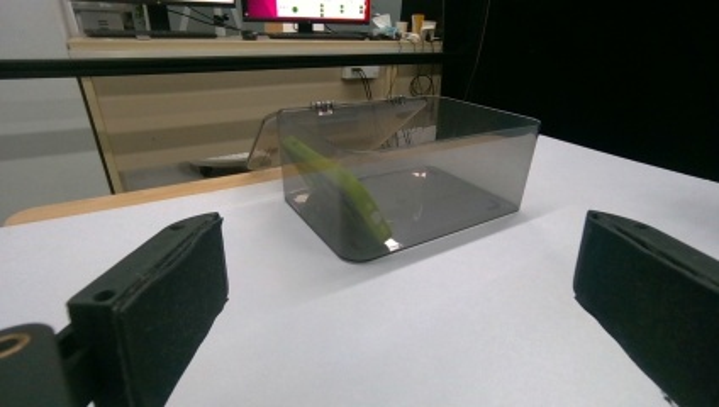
Determine whether the surface at (182, 160) is positioned farther from the camera than the surface at (652, 51).
A) Yes
B) No
=> A
Between the surface at (623, 146) and the surface at (416, 194), what's closest to the camera?
A) the surface at (623, 146)
B) the surface at (416, 194)
=> B
From the camera, how far is the surface at (333, 197)?
A) 29.7 cm
B) 99.9 cm
C) 54.5 cm
D) 183.2 cm
=> A
How far is the surface at (105, 138) from me, looking through this camera?
A) 479.7 cm
B) 62.0 cm
C) 122.6 cm
D) 242.5 cm
=> C
